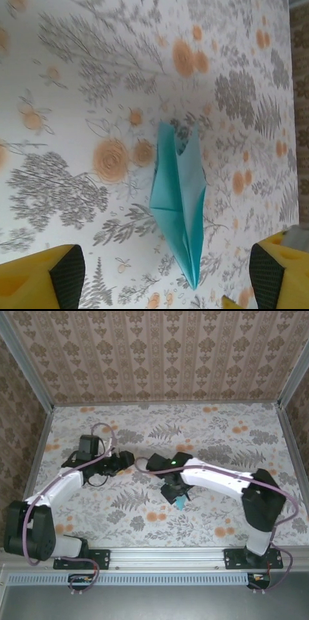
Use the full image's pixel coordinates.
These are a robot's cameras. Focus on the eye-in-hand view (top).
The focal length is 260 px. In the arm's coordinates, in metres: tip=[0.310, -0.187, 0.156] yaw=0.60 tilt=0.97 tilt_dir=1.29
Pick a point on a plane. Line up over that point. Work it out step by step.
Plane: at (179, 207)
Going straight down, the gripper lands at: (23, 222)
Offset right in the picture ≈ 0.171 m
Offset up in the picture ≈ 0.000 m
Picture right, in the arm's axes = (cos(yaw), sin(yaw)) = (cos(0.60), sin(0.60)) = (0.825, 0.565)
Picture up, in the arm's axes = (-sin(yaw), cos(yaw)) = (-0.565, 0.825)
Move = offset right * picture right + offset up * picture up = 0.171 * (0.825, 0.565) + 0.000 * (-0.565, 0.825) = (0.141, 0.097) m
Target = tip + move = (0.310, -0.187) + (0.141, 0.097) = (0.451, -0.090) m
Distance to move = sqrt(0.141^2 + 0.097^2) = 0.171 m
Lined up before the move (within 0.02 m)? 0.171 >= 0.02, so no
